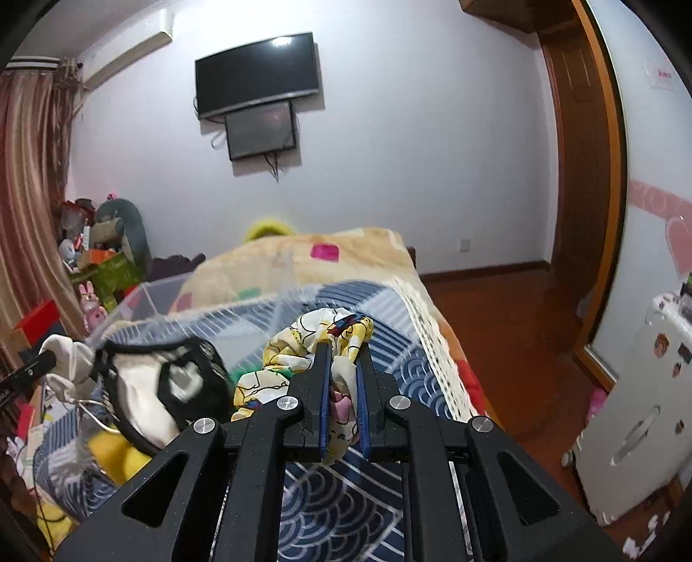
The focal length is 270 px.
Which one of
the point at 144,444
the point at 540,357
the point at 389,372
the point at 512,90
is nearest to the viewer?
the point at 144,444

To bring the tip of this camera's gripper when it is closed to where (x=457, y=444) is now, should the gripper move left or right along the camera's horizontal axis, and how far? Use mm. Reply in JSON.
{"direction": "right", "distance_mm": 34}

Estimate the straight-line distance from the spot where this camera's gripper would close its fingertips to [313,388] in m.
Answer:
0.042

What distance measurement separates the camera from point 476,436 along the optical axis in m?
0.061

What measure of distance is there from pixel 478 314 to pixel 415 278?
964 millimetres

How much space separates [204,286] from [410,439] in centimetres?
34.8

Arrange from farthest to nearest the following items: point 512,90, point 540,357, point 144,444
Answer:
point 512,90
point 540,357
point 144,444

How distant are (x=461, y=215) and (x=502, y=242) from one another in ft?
1.421

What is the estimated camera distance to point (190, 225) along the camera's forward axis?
151.0 cm

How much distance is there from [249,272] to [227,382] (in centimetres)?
20.3

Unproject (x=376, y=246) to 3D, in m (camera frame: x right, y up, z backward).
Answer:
(0.120, 0.129, -0.827)

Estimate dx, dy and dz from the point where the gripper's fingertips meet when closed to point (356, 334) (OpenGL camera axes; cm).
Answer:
(0.7, 1.5, 1.0)

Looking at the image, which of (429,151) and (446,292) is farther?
(446,292)

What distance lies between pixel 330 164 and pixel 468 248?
1076 millimetres

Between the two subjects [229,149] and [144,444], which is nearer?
[144,444]

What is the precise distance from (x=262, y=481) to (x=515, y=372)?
1321 millimetres

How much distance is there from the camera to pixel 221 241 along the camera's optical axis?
1.578 m

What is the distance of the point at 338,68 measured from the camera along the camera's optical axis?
1158mm

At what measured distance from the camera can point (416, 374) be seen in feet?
0.694

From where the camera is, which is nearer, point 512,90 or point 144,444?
point 144,444

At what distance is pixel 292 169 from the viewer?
4.655ft

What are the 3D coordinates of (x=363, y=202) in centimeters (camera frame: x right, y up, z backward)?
(14.9, 50.2, -153.0)

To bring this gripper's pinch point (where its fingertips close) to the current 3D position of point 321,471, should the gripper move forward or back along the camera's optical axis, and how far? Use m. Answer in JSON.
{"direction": "forward", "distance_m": 0.021}

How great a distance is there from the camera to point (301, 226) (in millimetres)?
1575

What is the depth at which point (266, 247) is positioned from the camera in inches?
33.04

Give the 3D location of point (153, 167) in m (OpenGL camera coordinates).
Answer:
(-1.206, 0.781, -1.308)

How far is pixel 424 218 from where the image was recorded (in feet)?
5.220
